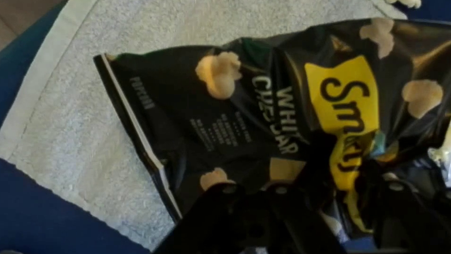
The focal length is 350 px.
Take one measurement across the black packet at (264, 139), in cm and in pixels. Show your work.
Real span ≈ 13.0 cm
Edge pixels: (140, 157), (450, 114)
Span in pixels = √((450 − 140)² + (157 − 114)²) = 313 px
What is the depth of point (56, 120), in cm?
22.8
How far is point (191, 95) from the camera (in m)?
0.14
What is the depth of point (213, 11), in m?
0.22
